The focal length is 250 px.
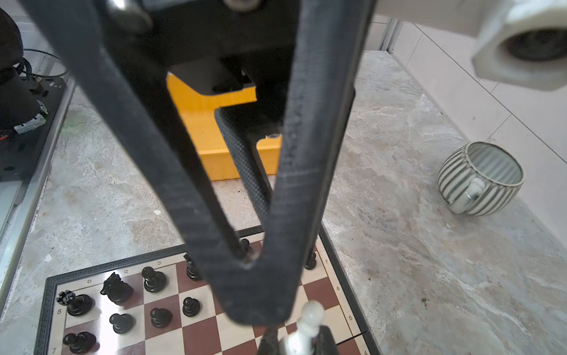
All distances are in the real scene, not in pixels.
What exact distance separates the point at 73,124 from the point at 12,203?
0.136 metres

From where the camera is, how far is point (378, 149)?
0.451 metres

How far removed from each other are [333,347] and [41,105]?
505 millimetres

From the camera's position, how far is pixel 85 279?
252 millimetres

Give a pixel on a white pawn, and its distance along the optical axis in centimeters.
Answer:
[300, 339], 7.7 centimeters

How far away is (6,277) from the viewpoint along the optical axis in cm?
25.8

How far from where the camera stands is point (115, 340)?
0.222 meters

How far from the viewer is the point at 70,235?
294mm

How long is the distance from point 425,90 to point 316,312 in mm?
689

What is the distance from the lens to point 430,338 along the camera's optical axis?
10.22 inches

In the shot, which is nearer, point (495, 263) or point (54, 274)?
point (54, 274)

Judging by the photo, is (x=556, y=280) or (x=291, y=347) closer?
(x=291, y=347)

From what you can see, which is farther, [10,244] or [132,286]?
[10,244]

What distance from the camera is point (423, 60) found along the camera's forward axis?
638mm

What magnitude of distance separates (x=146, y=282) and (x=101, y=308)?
0.043 meters

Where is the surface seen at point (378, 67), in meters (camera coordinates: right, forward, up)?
(0.244, 0.648, 0.258)

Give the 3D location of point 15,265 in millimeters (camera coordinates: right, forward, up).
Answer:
(-279, 268, -86)

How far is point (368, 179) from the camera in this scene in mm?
401
